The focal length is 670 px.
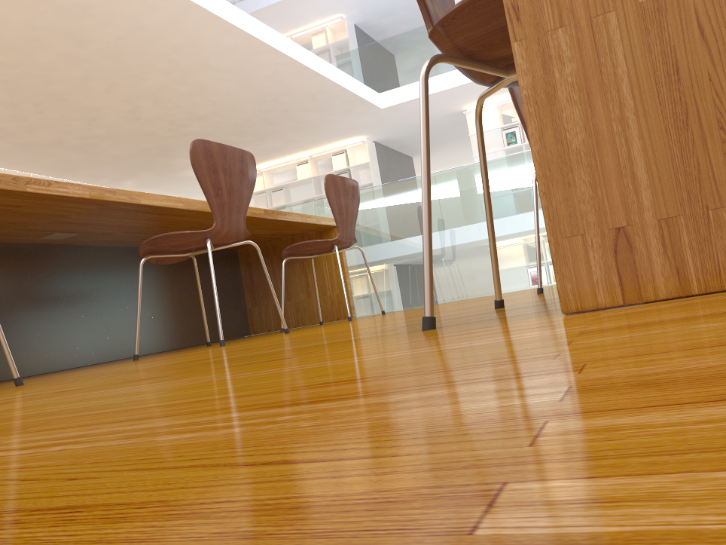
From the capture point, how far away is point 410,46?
9183 mm

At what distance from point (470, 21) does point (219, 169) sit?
158 cm

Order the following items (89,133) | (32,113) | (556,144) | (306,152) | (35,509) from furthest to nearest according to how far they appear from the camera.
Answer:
(306,152) → (89,133) → (32,113) → (556,144) → (35,509)

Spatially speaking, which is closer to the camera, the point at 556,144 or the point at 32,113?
the point at 556,144

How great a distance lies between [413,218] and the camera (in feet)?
13.0

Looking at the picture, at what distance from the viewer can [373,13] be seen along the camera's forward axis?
35.6 feet

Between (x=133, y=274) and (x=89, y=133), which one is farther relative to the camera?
(x=89, y=133)

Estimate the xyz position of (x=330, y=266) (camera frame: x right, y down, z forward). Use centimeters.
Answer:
(-20, -4, 402)

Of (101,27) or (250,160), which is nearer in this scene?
(250,160)

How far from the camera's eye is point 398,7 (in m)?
10.7

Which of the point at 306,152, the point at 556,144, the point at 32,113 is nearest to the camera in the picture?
the point at 556,144

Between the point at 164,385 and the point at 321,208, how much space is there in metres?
3.58

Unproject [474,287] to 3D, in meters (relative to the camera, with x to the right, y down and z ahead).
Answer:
(0.64, 0.09, 3.84)

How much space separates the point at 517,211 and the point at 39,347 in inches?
99.0

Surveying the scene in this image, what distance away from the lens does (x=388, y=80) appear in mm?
9325

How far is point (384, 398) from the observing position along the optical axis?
0.27 meters

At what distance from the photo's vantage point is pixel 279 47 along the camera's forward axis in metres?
7.18

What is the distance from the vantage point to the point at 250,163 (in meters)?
2.48

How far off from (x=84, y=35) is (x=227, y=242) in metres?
4.97

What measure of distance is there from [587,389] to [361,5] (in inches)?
437

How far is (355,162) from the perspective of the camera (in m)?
11.0

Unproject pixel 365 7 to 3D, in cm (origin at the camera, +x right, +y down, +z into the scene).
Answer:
(4, -420, 1055)

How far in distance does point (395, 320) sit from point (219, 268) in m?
2.63
